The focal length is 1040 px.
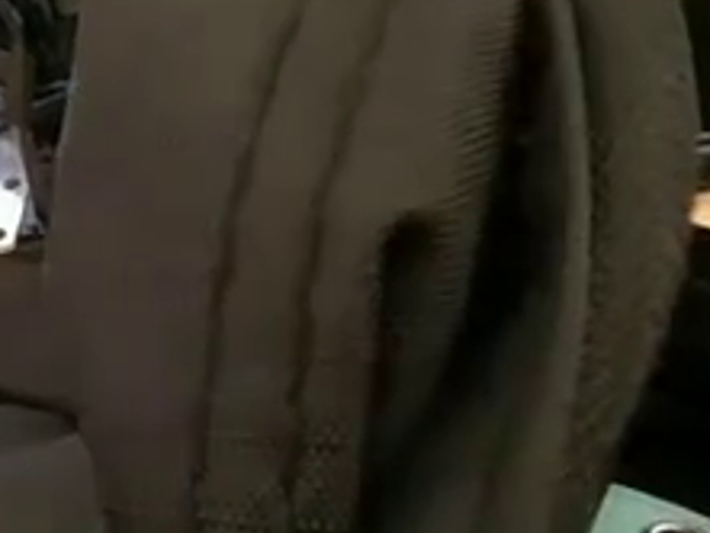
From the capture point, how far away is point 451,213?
68mm

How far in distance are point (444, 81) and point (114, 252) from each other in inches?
0.98

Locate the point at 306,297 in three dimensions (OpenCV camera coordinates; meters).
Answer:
(-0.003, 0.002, 0.067)

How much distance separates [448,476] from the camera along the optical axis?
69 millimetres

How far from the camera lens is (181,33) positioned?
0.244 ft

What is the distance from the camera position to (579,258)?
70 millimetres

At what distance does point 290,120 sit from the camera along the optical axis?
7.0 cm

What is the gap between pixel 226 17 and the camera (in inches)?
2.91

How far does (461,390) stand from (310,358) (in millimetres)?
11

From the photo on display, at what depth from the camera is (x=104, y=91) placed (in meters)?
0.076

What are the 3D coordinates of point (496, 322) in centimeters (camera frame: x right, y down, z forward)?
(0.9, 0.4, 7.2)

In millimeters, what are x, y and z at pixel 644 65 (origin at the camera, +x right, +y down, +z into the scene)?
(19, -13, 77)

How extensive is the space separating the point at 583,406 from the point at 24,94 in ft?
1.283

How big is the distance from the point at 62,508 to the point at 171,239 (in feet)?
0.987

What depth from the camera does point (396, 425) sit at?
0.227 feet

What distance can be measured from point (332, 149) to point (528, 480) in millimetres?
24

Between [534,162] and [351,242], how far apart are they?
1.4 centimetres

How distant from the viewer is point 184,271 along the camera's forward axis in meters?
0.069
